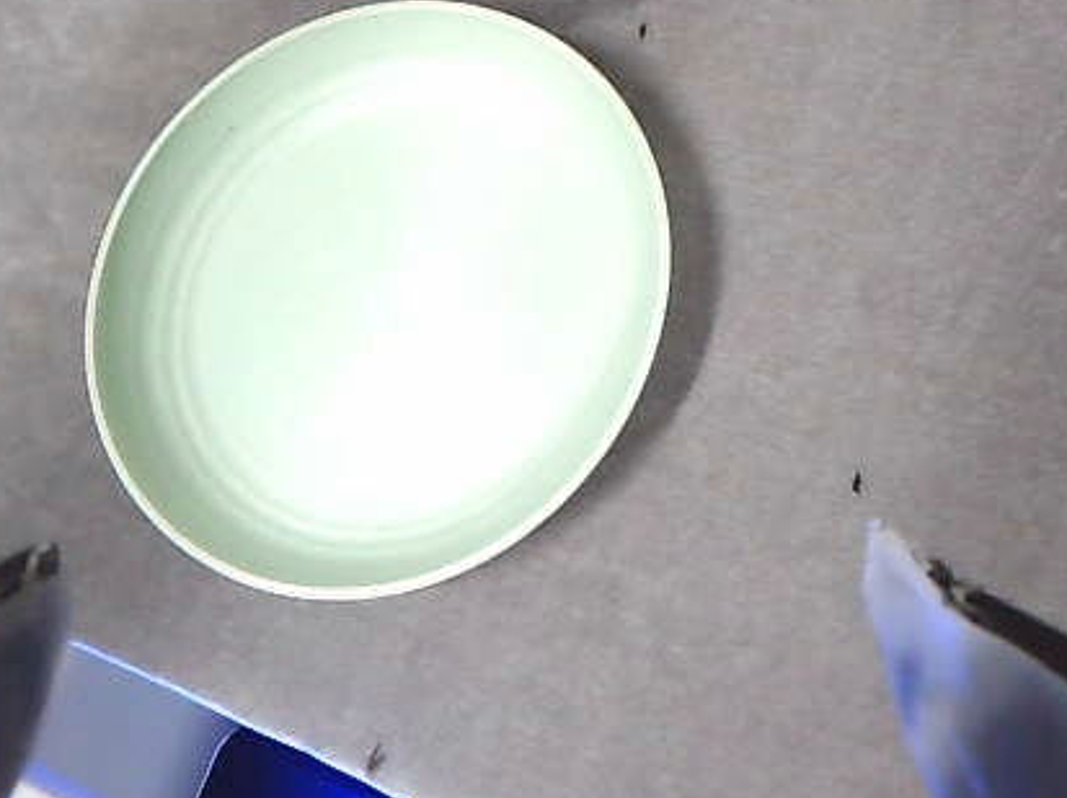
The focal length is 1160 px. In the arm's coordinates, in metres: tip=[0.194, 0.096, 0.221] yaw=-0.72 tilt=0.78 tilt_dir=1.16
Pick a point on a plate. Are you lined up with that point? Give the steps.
Plate: pixel (381, 290)
Where the gripper would land if lowered straight down: (687, 708)
Error right in the image ≈ -0.093 m
Error up in the image ≈ 0.131 m
Image right, in the arm's axes = (cos(yaw), sin(yaw)) = (cos(-0.72), sin(-0.72)) = (0.752, -0.659)
Image up, in the arm's axes = (-sin(yaw), cos(yaw)) = (0.659, 0.752)
Move = error right × image right + error up × image up = -0.093 × (0.752, -0.659) + 0.131 × (0.659, 0.752) = (0.016, 0.160) m
Target = tip + move = (0.194, 0.096) + (0.016, 0.160) = (0.210, 0.256) m
Distance to move = √(0.016² + 0.160²) = 0.161 m
Lined up (within 0.02 m)? 0.161 ≥ 0.02, so no
